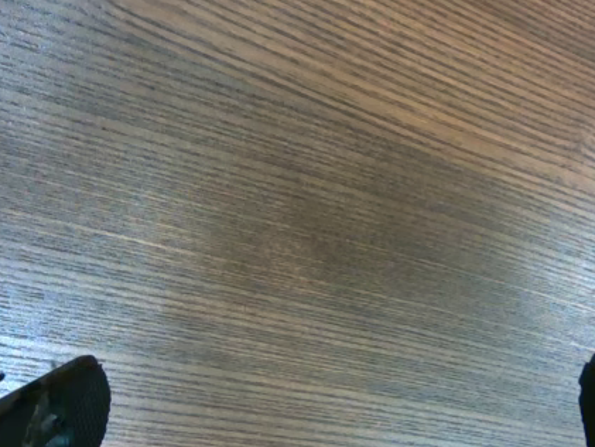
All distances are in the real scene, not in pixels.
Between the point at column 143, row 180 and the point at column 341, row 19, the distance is 7.6 cm.
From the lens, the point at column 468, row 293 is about 15.6 cm away.
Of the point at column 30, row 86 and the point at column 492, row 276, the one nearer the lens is the point at column 30, row 86.
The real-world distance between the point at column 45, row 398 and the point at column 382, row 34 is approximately 12.6 cm.
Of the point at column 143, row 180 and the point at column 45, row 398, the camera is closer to the point at column 45, row 398.
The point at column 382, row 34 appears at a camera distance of 14.0 cm.
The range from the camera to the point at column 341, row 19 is 13.8 cm.
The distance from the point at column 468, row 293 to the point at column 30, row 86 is 14.7 cm.
